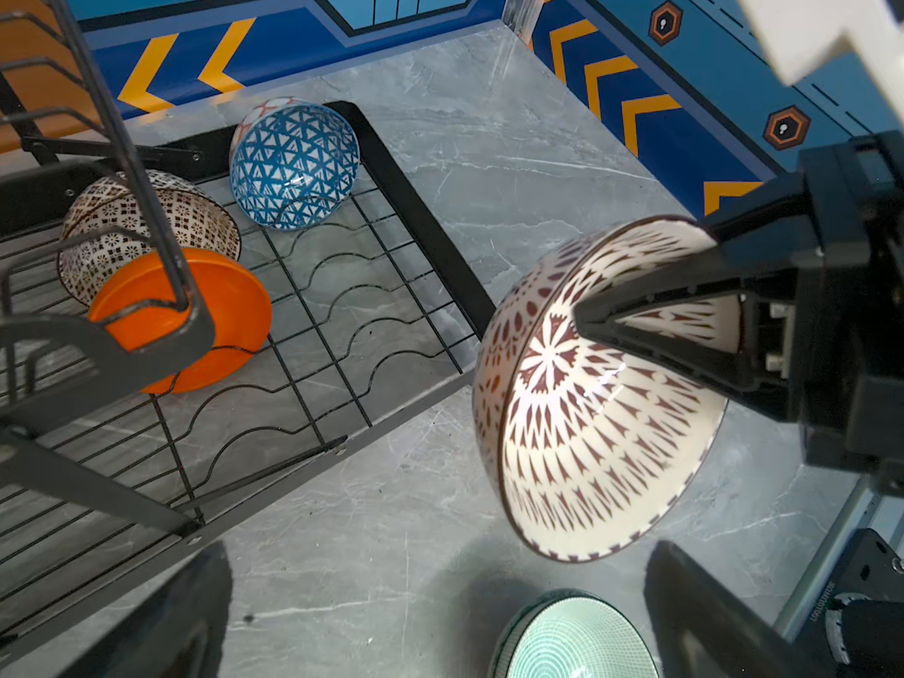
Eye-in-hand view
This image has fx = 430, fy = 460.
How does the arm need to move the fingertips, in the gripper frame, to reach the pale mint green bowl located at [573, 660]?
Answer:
About 0.098 metres to the right, 0.255 metres down and 0.111 metres forward.
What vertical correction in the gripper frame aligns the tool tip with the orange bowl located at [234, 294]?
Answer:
The TCP, moving up or down in gripper coordinates to center on the orange bowl located at [234, 294], needs to go 0.037 metres down.
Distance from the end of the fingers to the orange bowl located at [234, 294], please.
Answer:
I estimate 0.278 metres.
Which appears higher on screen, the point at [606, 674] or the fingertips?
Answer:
The fingertips are higher in the shot.
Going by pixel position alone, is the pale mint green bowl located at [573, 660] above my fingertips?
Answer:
No.
